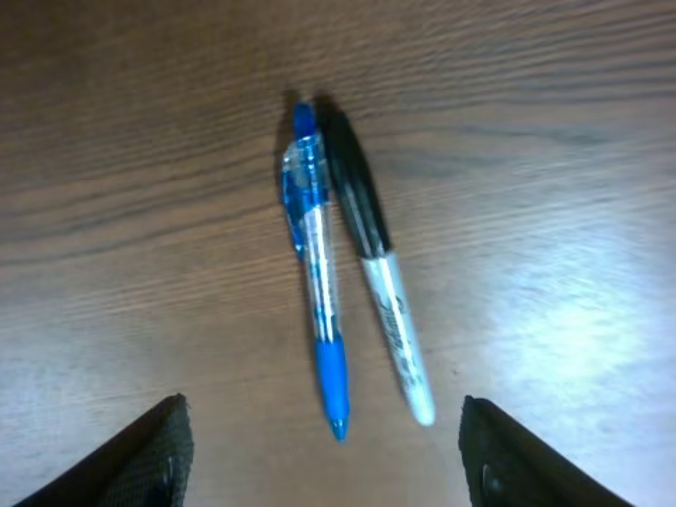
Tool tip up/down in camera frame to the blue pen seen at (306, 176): up
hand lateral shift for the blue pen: 8 mm to the left
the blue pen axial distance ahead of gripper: 81 mm
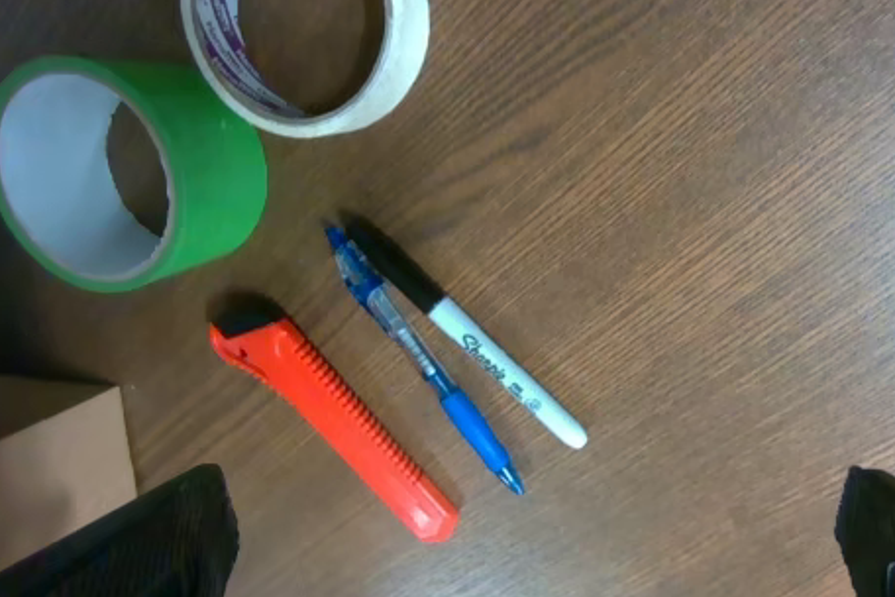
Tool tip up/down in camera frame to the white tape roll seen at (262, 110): up
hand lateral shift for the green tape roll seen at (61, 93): 189 mm to the left
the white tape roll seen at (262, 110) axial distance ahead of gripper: 175 mm
